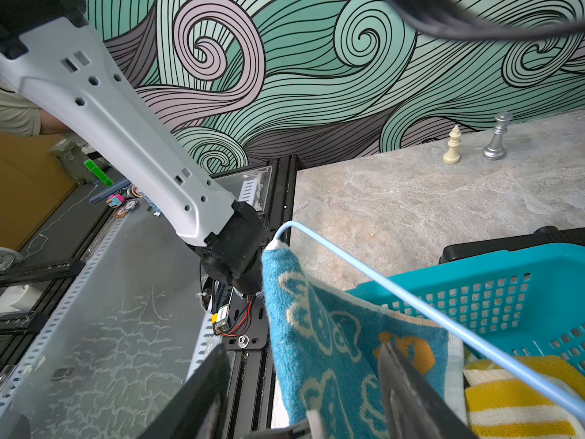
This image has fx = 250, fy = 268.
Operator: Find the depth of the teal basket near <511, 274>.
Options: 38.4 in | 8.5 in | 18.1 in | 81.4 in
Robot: 8.5 in
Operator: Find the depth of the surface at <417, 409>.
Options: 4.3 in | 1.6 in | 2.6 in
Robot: 2.6 in
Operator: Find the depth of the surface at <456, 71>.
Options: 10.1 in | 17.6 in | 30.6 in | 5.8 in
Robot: 17.6 in
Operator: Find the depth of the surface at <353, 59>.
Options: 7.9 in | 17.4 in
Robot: 17.4 in
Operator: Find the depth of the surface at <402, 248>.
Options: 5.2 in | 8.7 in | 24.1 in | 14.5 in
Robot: 14.5 in
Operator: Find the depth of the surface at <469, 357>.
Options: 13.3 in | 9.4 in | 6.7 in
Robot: 9.4 in
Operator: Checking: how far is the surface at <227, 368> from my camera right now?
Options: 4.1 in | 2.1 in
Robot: 4.1 in
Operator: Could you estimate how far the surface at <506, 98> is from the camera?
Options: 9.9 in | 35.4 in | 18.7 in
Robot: 18.7 in
